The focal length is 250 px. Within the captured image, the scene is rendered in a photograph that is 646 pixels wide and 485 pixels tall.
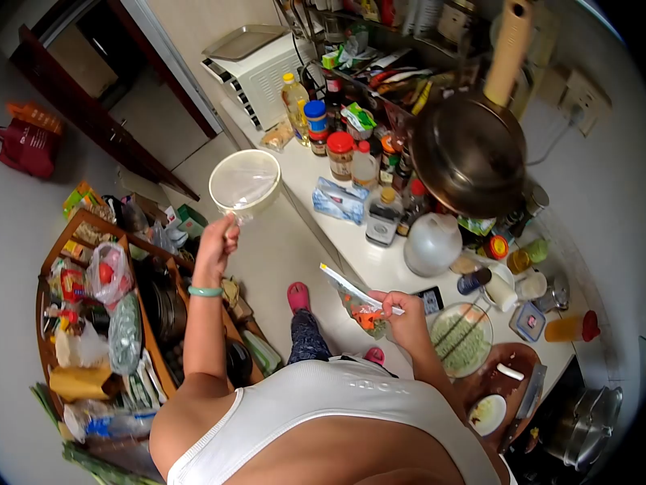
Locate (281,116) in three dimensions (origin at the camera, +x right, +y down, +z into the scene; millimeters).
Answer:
(-167, -542, 961)

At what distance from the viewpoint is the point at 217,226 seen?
42.2 cm

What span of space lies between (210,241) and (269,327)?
1.255 m

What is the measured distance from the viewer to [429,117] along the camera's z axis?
364 mm

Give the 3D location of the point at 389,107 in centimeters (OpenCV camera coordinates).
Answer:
(22.6, -43.6, 70.5)

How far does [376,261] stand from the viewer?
963 millimetres

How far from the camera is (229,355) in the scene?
91.9 centimetres

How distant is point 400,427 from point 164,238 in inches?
49.83

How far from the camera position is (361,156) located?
67.8 centimetres

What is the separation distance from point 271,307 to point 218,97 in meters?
1.338

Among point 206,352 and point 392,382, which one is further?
point 206,352

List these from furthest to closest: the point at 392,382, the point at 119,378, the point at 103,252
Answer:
the point at 103,252 → the point at 119,378 → the point at 392,382

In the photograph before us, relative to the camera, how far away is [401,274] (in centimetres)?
83.6

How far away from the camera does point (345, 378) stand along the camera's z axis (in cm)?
28.1

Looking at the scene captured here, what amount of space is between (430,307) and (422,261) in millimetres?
149

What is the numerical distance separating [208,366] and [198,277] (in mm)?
163

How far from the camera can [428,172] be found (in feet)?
1.243

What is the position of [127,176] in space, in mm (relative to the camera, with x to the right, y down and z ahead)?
(-1625, -563, 1558)

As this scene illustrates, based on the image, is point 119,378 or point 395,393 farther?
point 119,378

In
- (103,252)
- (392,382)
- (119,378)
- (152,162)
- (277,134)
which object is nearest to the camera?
(392,382)

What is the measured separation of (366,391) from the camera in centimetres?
25.7

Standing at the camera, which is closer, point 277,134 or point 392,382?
point 392,382

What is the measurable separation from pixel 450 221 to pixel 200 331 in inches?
21.44
